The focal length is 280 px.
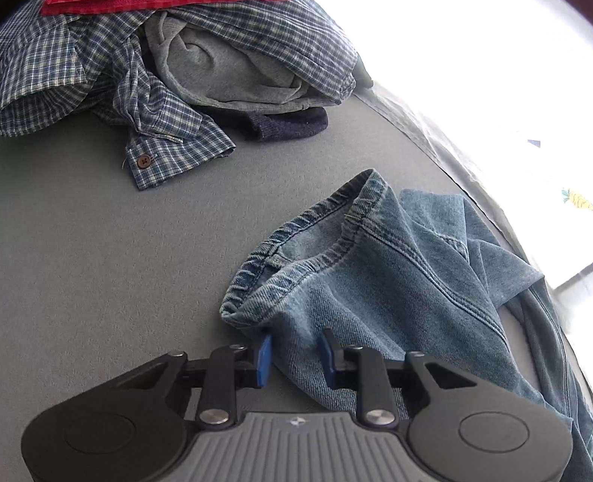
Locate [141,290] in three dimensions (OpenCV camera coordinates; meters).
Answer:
(-0.102, 0.030, 0.162)

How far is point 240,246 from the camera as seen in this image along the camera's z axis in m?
0.207

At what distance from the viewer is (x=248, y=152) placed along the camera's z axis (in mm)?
275

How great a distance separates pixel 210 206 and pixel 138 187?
6.7 centimetres

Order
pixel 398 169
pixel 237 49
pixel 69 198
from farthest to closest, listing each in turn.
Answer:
pixel 398 169 > pixel 237 49 > pixel 69 198

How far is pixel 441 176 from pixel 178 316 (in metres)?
0.420

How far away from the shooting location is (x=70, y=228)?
16.7cm

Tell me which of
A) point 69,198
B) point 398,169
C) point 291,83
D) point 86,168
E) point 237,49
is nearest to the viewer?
point 69,198

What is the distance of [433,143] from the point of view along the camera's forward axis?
17.20 inches

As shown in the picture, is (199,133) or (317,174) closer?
(199,133)

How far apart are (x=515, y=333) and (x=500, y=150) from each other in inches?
11.75

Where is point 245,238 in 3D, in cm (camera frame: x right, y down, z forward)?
(-3.9, -0.2, 21.2)

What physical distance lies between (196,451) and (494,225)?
1.635 ft

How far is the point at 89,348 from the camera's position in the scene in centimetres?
12.6

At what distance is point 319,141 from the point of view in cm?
33.2

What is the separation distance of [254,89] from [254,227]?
0.175m

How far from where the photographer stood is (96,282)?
6.03 inches

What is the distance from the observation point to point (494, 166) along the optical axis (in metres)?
0.385

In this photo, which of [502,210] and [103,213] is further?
[502,210]

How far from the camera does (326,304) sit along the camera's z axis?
0.501 feet

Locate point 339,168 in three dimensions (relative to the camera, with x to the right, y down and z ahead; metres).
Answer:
(0.048, -0.082, 0.309)

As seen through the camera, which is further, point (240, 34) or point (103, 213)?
point (240, 34)

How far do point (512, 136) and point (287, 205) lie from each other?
1.316 feet
